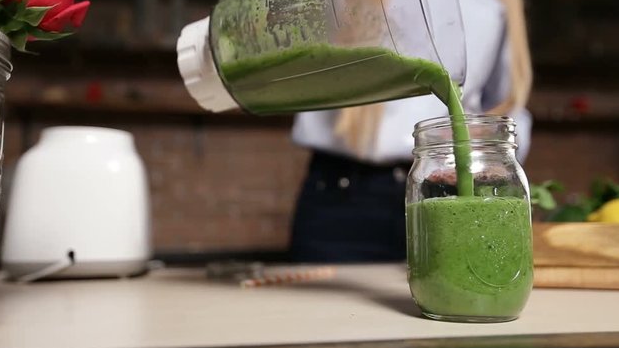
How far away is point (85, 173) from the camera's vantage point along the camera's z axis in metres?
0.88

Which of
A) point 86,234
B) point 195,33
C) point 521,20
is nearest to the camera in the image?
point 195,33

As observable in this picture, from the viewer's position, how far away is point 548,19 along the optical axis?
2.85 metres

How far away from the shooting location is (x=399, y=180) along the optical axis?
1.36m

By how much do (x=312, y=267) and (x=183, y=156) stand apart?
1781 millimetres

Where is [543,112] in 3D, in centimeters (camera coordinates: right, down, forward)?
(104, -27, 286)

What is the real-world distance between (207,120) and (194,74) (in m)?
2.06

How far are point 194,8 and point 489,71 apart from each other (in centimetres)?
174

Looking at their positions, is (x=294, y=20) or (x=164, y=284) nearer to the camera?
(x=294, y=20)

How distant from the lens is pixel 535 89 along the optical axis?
9.73 ft

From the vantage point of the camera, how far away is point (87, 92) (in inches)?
101

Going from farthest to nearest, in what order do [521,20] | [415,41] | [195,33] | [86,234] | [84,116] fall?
[84,116], [521,20], [86,234], [195,33], [415,41]

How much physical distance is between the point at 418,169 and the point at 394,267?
494mm

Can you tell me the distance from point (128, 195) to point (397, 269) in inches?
16.6

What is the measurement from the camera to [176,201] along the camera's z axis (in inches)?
107

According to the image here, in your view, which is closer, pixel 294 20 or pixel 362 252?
pixel 294 20

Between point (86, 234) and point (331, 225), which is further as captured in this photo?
point (331, 225)

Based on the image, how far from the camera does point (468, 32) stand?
1214 mm

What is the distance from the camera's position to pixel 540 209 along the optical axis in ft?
2.88

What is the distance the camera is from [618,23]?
9.66 feet

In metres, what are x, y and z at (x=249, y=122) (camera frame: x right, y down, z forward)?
(-0.26, -0.22, 2.77)

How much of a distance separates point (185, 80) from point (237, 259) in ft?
6.14

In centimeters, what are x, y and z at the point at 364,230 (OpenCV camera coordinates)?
(12, 12, 138)
